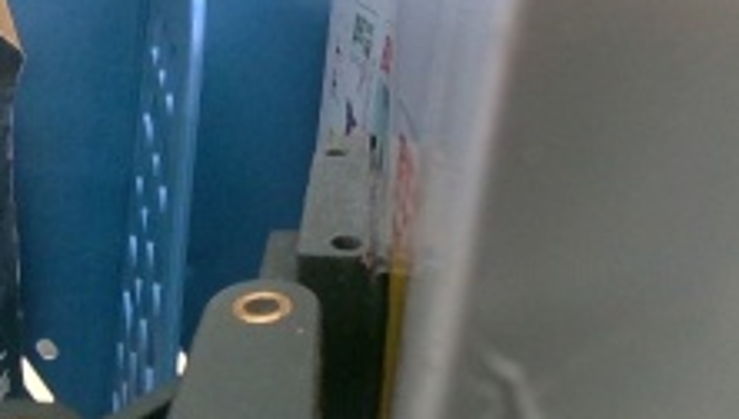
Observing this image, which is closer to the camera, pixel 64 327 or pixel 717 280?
pixel 717 280

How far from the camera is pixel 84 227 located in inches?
8.55

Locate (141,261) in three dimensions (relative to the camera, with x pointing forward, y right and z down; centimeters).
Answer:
(17.8, -5.6, 1.2)

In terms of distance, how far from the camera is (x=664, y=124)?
4.9cm

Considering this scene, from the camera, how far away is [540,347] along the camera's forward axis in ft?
0.182

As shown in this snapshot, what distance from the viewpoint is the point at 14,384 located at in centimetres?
21.4

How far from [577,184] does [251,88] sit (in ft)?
0.587

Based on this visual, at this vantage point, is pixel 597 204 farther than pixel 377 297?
No

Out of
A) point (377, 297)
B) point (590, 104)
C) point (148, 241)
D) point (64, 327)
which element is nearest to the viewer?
point (590, 104)

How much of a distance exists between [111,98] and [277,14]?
54 millimetres

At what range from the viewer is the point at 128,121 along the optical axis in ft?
0.682

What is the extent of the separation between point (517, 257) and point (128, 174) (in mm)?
181

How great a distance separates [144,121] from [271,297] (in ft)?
0.406

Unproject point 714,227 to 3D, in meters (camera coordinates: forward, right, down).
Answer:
(0.051, 0.024, 0.001)

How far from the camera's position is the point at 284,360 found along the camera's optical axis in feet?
0.233

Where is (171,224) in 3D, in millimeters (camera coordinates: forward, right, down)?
(134, -37, 3)

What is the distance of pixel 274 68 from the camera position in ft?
0.716

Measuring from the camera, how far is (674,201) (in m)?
0.050

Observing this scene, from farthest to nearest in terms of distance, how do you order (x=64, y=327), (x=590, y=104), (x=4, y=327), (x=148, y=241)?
1. (x=64, y=327)
2. (x=4, y=327)
3. (x=148, y=241)
4. (x=590, y=104)

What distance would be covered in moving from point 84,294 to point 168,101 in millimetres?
103

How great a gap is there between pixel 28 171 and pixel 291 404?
168 millimetres

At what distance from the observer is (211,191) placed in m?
0.229

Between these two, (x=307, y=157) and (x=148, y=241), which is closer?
(x=148, y=241)
